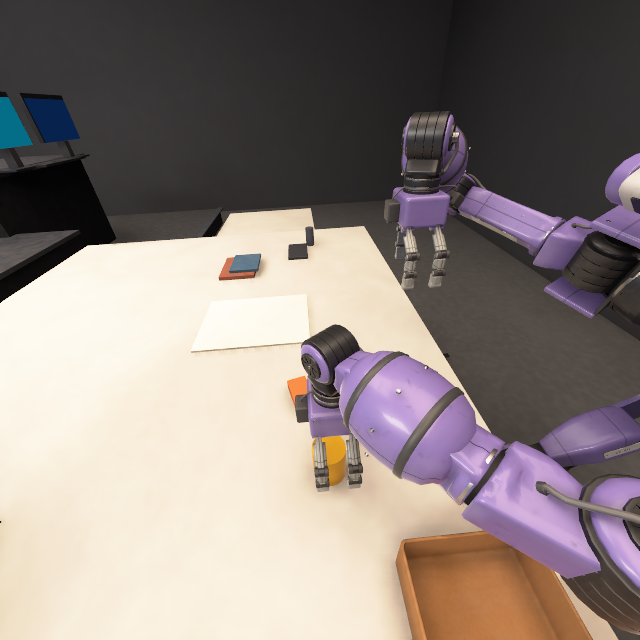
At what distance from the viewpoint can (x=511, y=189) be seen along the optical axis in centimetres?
306.3

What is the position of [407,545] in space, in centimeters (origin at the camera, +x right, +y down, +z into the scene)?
(13.2, 34.0, 44.6)

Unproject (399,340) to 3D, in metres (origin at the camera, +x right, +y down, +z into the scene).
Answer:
(0.252, 0.065, 0.940)

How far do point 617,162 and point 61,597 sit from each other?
327.5 cm

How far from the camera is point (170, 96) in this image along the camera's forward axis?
4.184m

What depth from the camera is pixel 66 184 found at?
282.9 cm

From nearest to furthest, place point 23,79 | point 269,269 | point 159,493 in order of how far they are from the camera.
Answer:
point 159,493, point 269,269, point 23,79

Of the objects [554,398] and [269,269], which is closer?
[269,269]

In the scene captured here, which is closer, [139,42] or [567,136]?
[567,136]

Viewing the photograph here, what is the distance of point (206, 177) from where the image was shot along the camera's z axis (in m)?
4.806

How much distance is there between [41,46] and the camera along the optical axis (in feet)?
12.473

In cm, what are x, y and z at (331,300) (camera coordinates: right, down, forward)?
(4.5, -7.6, 115.5)

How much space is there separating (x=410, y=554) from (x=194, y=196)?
219.65 inches

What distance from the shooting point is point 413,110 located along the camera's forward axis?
14.737 ft

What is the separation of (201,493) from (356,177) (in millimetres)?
5240

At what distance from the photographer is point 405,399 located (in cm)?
30.1

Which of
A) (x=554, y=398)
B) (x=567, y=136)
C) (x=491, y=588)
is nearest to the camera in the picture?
(x=491, y=588)

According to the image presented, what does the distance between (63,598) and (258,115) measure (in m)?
5.258

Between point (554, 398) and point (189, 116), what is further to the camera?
point (189, 116)

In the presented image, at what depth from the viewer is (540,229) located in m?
0.643

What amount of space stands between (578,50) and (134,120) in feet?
16.962

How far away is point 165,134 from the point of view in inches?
174.60

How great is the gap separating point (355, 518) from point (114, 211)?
609.9 cm
